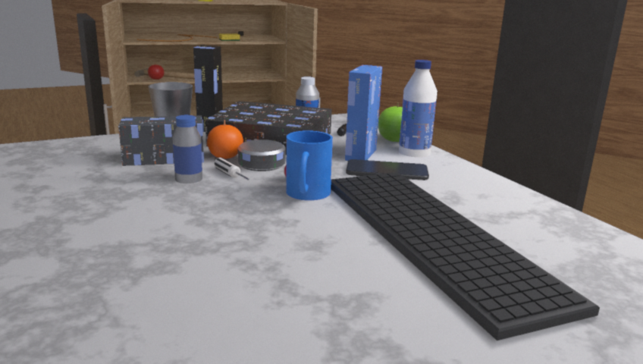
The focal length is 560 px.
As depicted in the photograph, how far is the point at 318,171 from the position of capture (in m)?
0.845

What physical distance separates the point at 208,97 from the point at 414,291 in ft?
2.339

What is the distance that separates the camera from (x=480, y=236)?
718 millimetres

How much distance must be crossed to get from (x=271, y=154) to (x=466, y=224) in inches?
14.56

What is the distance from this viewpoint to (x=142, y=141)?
97.0 cm

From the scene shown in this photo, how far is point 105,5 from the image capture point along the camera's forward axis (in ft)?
6.674

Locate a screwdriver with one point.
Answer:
(228, 167)

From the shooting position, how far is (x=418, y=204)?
820 mm

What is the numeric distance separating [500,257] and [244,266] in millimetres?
306

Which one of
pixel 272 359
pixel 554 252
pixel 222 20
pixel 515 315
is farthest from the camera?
pixel 222 20

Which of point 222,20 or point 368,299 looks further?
point 222,20

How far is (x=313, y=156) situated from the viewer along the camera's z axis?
83.4cm

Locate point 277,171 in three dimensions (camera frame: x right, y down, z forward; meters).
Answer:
(-0.077, -0.019, 0.981)

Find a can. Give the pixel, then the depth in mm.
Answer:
[261, 155], 962 mm

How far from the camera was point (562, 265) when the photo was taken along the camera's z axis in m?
0.688

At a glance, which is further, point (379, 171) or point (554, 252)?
point (379, 171)

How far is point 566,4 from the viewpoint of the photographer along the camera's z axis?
2265 mm

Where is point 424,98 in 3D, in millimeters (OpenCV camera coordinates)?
(192, -156, 1040)

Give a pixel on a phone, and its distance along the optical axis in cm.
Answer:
(387, 167), 99.0 cm

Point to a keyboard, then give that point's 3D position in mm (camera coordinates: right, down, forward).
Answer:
(463, 258), at (169, 91, 663)

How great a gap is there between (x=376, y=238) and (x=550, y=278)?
0.726 ft
